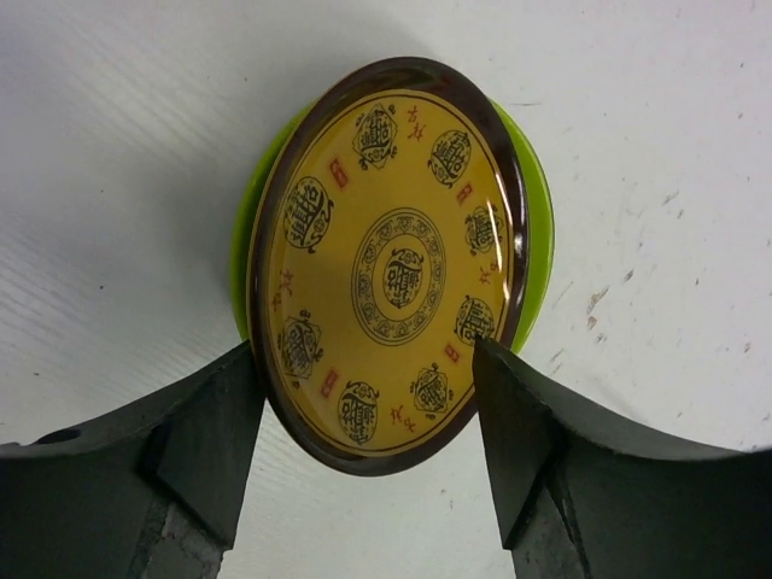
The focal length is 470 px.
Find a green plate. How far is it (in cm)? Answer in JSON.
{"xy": [538, 229], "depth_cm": 21.9}
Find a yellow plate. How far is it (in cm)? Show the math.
Position in the image: (391, 259)
Edges: (362, 473), (414, 58)
Apparent size = √((414 − 362)² + (473 − 58)²) = 418 px
Physical size ≈ 15.4 cm
Distance from the camera = focal length × physical size ÷ apparent size = 470 × 15.4 ÷ 418 = 17.3 cm
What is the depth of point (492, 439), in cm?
12.5
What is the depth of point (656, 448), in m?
0.066
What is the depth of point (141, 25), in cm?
15.4
